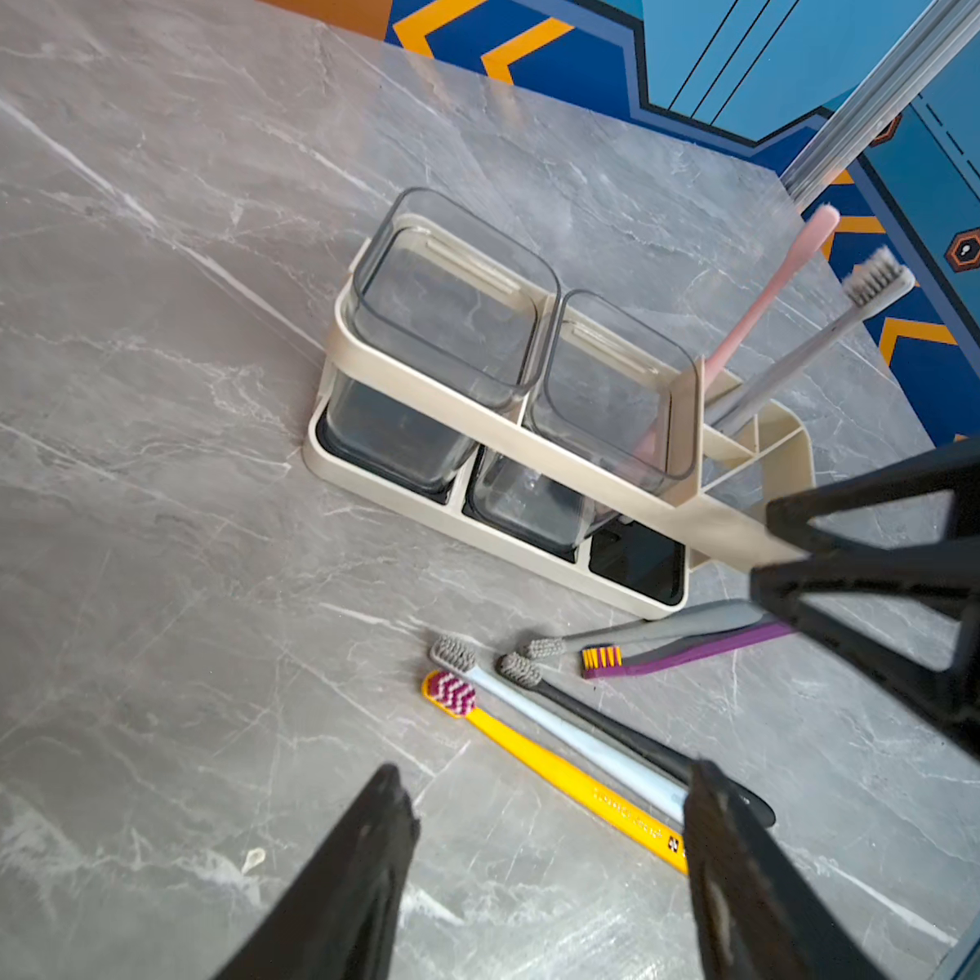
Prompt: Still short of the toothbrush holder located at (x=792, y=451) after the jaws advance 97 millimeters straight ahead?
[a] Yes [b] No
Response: [a]

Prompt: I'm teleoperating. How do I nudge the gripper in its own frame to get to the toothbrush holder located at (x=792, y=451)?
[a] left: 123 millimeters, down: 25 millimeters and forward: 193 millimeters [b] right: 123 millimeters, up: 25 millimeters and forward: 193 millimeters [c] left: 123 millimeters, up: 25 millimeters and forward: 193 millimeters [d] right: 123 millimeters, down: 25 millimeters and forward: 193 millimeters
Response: [d]

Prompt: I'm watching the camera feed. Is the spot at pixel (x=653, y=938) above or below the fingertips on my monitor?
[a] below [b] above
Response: [a]

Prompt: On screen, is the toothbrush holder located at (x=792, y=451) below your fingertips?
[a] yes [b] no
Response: [b]

